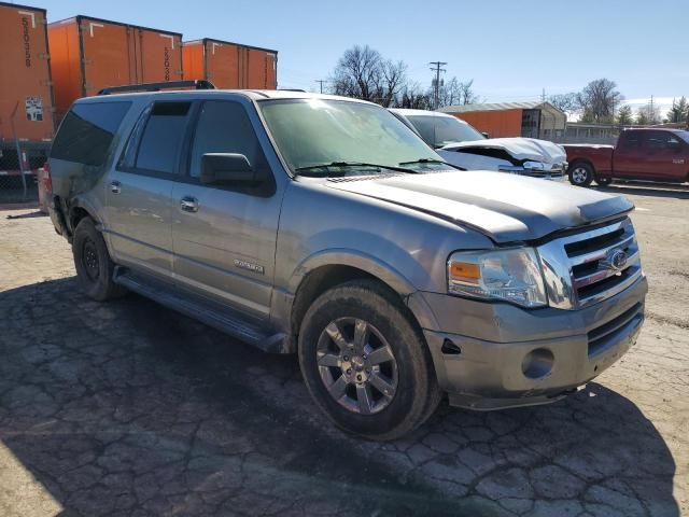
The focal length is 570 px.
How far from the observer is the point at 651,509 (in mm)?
2596

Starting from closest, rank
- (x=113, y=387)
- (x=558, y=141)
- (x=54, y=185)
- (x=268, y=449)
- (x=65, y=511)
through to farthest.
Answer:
(x=65, y=511), (x=268, y=449), (x=113, y=387), (x=54, y=185), (x=558, y=141)

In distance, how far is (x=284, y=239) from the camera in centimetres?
332

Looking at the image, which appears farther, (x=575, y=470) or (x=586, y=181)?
(x=586, y=181)

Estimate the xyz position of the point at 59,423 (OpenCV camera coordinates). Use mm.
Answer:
(-1637, 950, 3305)

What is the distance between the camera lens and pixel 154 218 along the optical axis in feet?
14.3

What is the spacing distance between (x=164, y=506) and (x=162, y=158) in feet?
8.75

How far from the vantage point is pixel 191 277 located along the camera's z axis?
162 inches

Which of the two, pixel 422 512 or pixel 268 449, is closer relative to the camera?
pixel 422 512

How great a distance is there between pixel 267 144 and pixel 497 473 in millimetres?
2273

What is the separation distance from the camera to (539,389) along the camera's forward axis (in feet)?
8.86

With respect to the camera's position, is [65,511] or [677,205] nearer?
[65,511]

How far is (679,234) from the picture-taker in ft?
31.1

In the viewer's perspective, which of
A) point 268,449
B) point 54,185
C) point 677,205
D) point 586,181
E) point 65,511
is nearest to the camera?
point 65,511

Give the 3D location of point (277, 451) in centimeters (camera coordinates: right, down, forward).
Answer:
(-36, 102, 304)

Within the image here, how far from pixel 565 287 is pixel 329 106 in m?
2.22

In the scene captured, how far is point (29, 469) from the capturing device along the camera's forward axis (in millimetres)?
2869

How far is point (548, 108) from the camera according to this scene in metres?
44.1

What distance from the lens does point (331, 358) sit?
125 inches

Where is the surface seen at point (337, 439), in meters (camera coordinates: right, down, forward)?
(-0.04, 1.00, 3.17)

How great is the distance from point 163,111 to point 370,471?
3213 millimetres

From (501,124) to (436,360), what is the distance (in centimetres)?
3950

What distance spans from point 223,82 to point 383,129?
12.3 m
